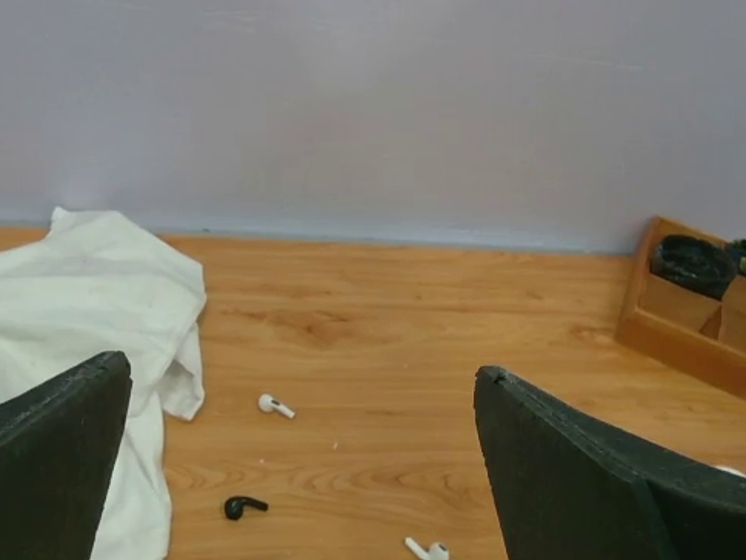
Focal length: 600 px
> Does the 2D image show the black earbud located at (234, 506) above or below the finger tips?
below
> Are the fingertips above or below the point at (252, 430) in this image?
above
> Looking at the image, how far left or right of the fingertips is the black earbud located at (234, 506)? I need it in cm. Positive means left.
5
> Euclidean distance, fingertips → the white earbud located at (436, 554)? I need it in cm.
34
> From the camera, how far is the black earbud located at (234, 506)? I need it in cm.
43
